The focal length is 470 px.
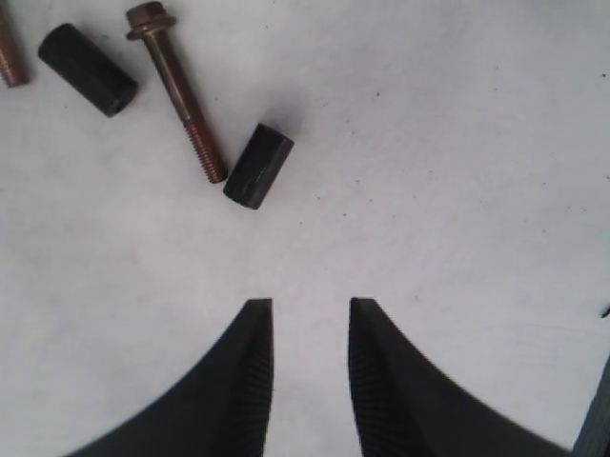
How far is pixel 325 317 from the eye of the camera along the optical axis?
231mm

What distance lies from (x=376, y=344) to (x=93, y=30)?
17.1cm

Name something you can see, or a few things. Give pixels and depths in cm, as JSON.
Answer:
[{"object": "long copper-brown metal bolt", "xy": [175, 89], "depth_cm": 19.0}, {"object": "short black hexagonal metal sleeve", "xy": [259, 168], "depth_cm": 19.7}]

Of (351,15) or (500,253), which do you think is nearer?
(351,15)

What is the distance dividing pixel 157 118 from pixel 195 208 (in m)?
0.042

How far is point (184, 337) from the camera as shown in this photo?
0.224 metres

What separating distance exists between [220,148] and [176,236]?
4.5 cm

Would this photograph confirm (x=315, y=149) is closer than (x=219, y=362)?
No

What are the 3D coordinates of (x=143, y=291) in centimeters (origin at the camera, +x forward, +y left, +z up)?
(21.6, 7.4, -3.8)

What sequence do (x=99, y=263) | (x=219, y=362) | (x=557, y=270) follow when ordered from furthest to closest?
(x=557, y=270), (x=99, y=263), (x=219, y=362)

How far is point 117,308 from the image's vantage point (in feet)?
0.711

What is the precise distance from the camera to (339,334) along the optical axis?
23.4 centimetres

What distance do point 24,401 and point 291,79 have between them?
0.192 metres

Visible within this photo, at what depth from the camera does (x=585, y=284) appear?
0.807 feet

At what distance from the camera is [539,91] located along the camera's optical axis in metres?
0.221

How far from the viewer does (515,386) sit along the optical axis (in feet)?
0.834

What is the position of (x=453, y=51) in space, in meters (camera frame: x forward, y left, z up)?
(0.211, -0.066, 0.070)

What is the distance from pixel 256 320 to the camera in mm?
101
